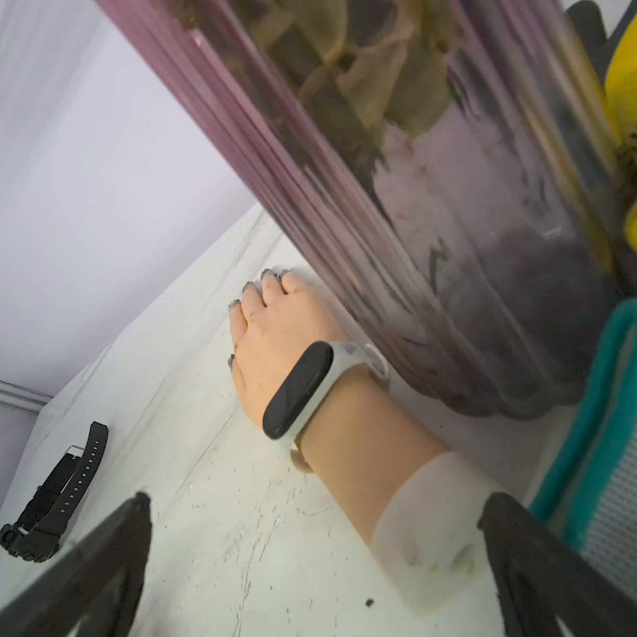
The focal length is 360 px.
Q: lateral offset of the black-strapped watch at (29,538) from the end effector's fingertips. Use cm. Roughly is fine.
Left 28 cm.

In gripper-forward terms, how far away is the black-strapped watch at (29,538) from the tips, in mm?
Approximately 156 mm.

